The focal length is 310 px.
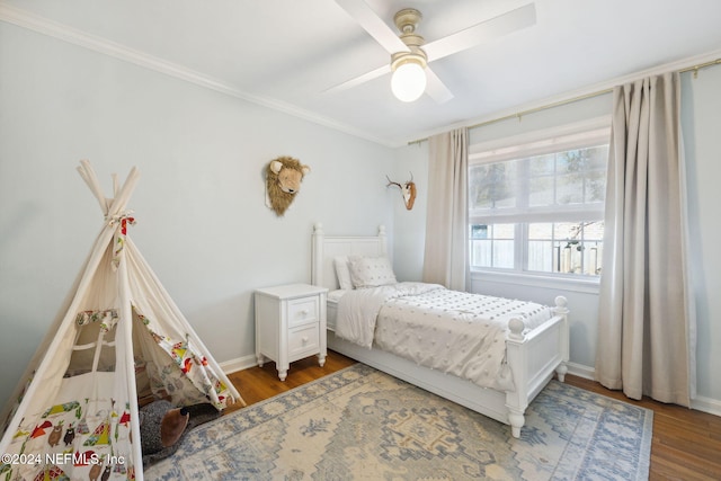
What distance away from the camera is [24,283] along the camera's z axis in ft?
6.04

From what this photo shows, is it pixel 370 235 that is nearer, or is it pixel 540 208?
pixel 540 208

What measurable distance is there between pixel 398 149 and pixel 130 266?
3.38 metres

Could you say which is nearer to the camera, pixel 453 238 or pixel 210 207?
pixel 210 207

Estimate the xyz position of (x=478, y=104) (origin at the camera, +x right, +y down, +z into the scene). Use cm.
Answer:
(114, -132, 296)

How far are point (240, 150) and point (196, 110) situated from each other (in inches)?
17.3

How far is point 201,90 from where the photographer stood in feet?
8.26

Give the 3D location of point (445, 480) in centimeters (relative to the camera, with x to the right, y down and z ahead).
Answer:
(42, 118, 151)

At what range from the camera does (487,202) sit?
338 cm

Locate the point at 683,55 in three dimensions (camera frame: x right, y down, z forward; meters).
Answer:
(2.27, -1.30, 2.15)

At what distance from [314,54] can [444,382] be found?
2.54 m

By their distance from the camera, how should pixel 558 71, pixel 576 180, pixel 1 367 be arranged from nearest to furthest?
pixel 1 367 → pixel 558 71 → pixel 576 180

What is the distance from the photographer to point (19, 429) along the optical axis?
1349 mm

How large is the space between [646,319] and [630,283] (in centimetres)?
29

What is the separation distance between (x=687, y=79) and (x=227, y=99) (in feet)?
11.7

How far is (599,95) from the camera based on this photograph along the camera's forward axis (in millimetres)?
2592

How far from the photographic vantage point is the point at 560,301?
8.26 ft

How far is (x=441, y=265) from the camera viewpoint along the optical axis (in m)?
3.54

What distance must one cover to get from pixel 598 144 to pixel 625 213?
66 centimetres

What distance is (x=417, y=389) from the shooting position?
2400mm

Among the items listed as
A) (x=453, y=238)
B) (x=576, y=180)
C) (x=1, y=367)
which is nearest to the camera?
(x=1, y=367)

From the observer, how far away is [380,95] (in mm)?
2803

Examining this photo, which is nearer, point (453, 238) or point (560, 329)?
point (560, 329)
